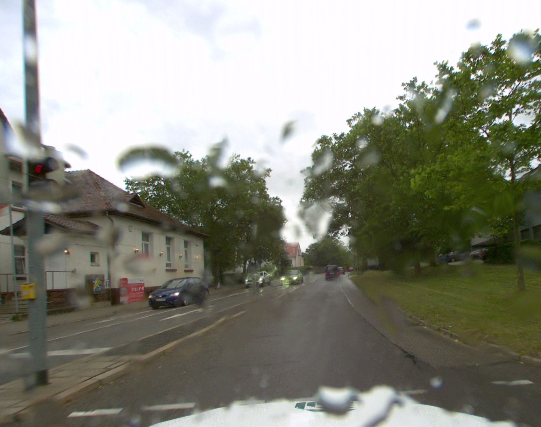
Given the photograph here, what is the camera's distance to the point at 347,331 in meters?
8.01

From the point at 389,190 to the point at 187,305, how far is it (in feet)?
45.0

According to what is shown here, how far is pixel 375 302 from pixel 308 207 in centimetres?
1583

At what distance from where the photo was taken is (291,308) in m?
13.4

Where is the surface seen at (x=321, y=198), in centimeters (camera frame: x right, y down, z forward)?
(375, -102, 2560)

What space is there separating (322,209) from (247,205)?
29.7ft

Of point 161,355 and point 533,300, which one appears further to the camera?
point 533,300

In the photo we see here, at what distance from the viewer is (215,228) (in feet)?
136

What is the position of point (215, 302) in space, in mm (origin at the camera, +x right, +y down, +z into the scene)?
(-2793, 4612, 18779)

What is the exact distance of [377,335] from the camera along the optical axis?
24.2ft

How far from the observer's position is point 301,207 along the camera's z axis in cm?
2989

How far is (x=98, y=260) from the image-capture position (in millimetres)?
21147

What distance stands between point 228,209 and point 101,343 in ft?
98.8

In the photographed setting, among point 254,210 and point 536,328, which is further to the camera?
point 254,210

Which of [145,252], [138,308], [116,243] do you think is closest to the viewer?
[138,308]

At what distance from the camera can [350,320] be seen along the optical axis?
376 inches

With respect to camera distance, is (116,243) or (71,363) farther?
(116,243)

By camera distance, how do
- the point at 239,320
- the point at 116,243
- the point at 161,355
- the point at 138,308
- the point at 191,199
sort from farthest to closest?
1. the point at 191,199
2. the point at 116,243
3. the point at 138,308
4. the point at 239,320
5. the point at 161,355

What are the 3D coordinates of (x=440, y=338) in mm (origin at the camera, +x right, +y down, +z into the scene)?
(3510, 2533, 6712)

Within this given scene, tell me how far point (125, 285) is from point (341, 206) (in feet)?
52.2

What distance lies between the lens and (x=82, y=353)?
737 cm

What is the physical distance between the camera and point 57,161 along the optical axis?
16.9 feet

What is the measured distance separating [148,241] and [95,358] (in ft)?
67.1
